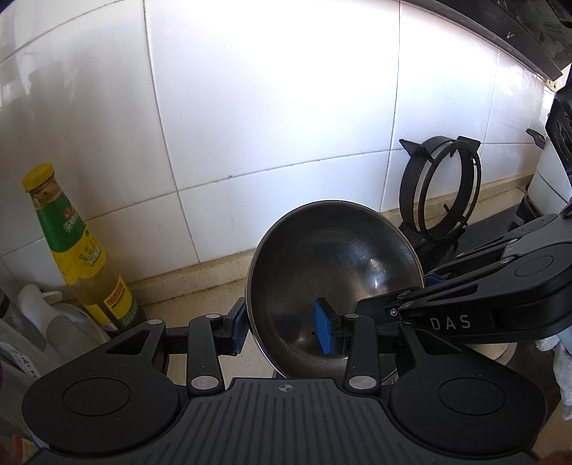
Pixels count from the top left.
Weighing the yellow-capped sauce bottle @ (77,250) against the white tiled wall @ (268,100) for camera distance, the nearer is the yellow-capped sauce bottle.
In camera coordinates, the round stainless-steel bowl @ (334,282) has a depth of 15.8 cm.
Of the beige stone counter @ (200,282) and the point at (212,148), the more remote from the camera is the beige stone counter @ (200,282).
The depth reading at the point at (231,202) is 33.2 cm.
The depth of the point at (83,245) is 21.4 cm.
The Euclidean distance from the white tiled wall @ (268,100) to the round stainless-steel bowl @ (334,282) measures 21.8 cm.
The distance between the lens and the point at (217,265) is 36.7 cm.
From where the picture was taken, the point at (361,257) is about 15.6 cm away.
